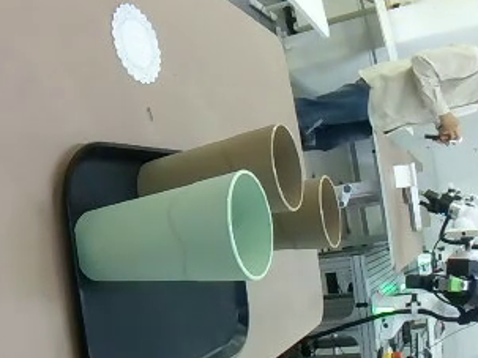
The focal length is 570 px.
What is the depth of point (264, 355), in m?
0.833
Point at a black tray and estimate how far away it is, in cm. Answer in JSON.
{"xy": [153, 335], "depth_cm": 58.8}
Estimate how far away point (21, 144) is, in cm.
46.2
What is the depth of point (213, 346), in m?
0.696
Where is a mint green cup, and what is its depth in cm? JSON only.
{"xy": [205, 229], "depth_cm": 41.9}
